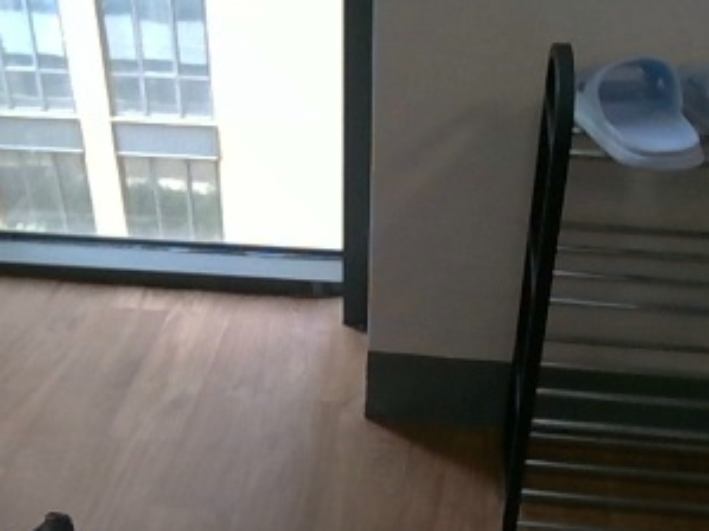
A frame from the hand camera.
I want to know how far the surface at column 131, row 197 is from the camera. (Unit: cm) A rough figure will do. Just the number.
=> 173
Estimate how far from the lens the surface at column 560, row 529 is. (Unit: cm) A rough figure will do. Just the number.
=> 103
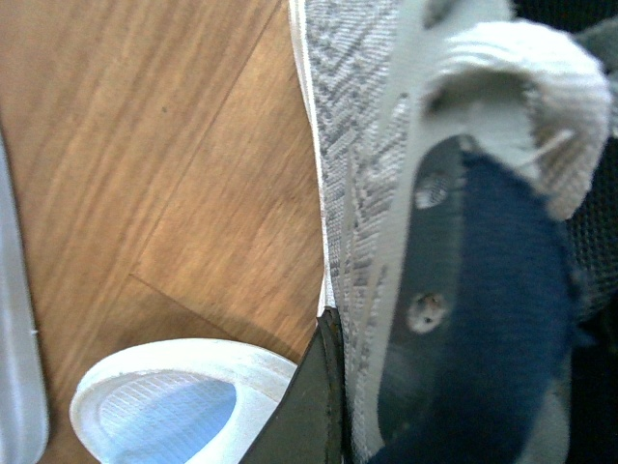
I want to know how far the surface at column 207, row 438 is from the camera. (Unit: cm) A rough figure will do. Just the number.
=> 17
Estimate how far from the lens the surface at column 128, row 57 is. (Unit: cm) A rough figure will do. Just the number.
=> 14
